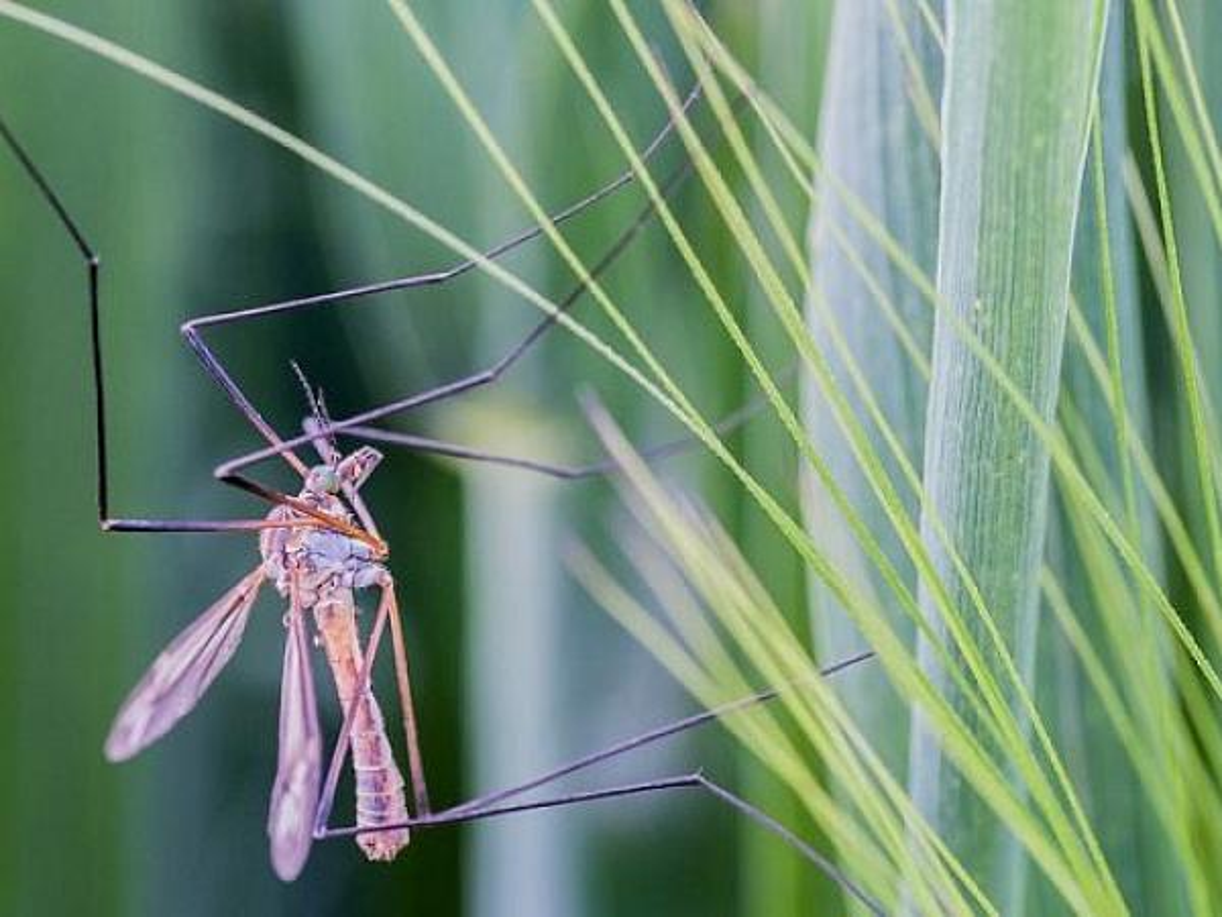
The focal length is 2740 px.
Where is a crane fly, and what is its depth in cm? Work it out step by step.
Location: (330, 616)
Edge pixels: (282, 877), (318, 441)
Span in the image = √((318 - 282)² + (877 - 441)²) = 437 px
Physical span ≈ 2.0 cm
Distance from the camera = focal length × physical span / span in the image = 2740 × 2.0 / 437 = 12.5 cm
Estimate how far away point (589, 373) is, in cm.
13.3
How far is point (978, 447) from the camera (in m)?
0.10
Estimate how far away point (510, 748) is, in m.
0.13
